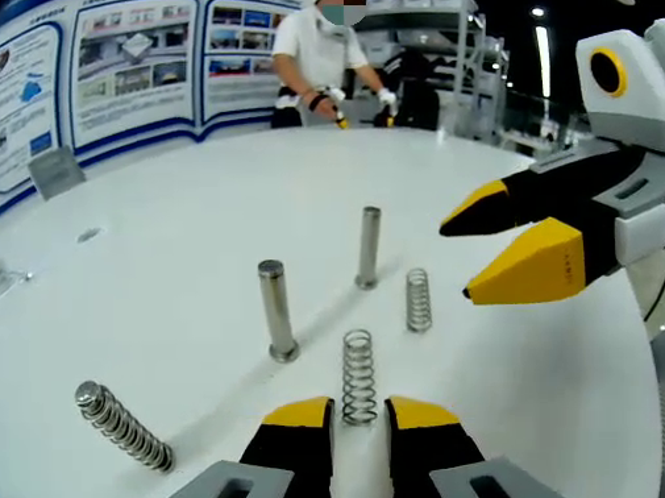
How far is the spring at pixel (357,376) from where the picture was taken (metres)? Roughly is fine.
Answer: About 0.13 metres
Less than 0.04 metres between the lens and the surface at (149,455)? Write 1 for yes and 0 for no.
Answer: 0
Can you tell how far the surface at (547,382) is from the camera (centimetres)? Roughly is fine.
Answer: About 12 centimetres
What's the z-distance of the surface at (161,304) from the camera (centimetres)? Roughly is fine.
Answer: About 18 centimetres
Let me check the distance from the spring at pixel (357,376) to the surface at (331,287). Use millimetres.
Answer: About 77 millimetres
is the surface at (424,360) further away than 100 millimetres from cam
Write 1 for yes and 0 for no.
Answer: 1
